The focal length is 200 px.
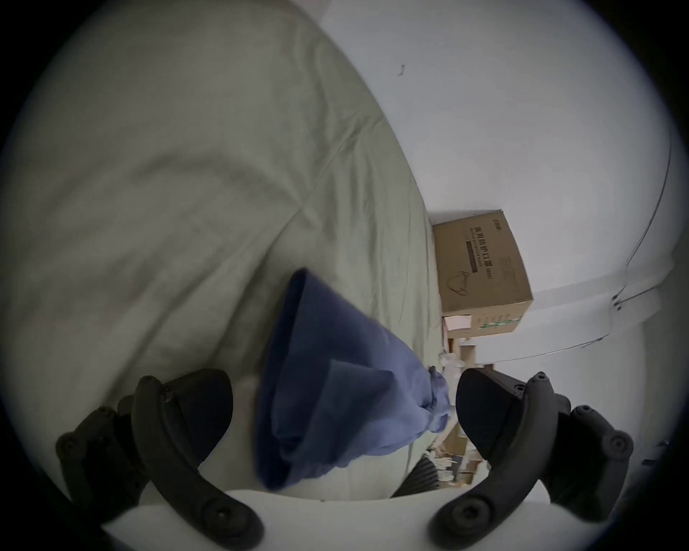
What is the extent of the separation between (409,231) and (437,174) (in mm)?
634

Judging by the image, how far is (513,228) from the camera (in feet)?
3.469

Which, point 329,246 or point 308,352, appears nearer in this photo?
point 308,352

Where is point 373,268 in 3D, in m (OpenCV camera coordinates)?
(0.040, -0.011, 0.280)

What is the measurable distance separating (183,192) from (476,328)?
1.352m

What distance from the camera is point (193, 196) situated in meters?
0.091

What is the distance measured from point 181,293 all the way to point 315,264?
112 millimetres

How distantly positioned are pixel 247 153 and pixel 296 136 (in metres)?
0.079

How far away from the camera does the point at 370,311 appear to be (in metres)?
0.254

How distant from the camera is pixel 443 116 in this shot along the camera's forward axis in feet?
2.082

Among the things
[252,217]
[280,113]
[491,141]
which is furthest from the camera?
[491,141]

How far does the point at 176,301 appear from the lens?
78mm

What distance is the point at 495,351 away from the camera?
2387 millimetres

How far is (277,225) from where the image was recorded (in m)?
0.145

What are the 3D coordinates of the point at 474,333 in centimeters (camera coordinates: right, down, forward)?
(84.3, 37.3, 112.3)

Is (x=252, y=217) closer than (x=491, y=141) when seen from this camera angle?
Yes

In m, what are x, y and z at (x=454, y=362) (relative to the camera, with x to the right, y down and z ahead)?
(0.579, 0.458, 0.920)

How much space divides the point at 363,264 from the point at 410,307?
22.4 cm

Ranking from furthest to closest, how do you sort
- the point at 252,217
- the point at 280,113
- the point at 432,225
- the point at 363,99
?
1. the point at 432,225
2. the point at 363,99
3. the point at 280,113
4. the point at 252,217

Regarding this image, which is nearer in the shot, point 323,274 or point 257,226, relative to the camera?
point 257,226

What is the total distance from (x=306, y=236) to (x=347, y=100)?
0.401 meters

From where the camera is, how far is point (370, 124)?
0.439 m

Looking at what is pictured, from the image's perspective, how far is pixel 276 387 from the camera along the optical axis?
12.0 cm
